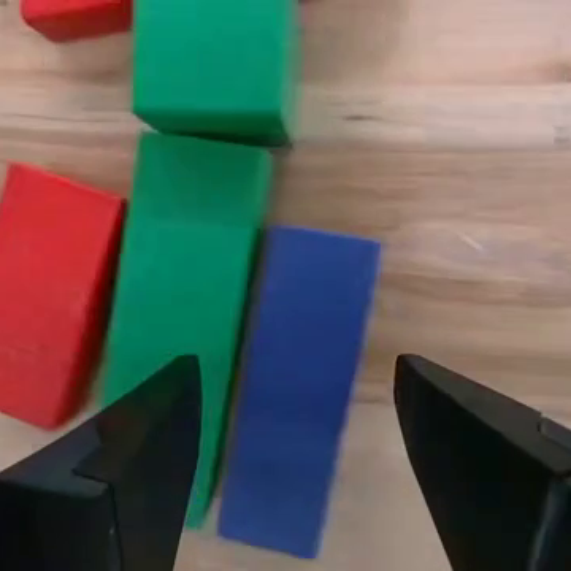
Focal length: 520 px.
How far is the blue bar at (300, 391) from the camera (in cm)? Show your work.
Actual size ≈ 2.6 cm
Endpoints: (238, 379), (349, 401)
Apparent size = √((349 - 238)² + (401 - 379)²) = 113 px
Depth = focal length · actual size / apparent size = 520 · 2.6 / 113 = 12.0 cm
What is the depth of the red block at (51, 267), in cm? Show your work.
Actual size ≈ 6.1 cm
Endpoints: (11, 416), (75, 180)
Apparent size = √((75 - 11)² + (416 - 180)²) = 245 px
Depth = focal length · actual size / apparent size = 520 · 6.1 / 245 = 12.9 cm
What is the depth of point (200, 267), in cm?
12.0
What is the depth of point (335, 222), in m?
0.129
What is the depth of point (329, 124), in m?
0.127
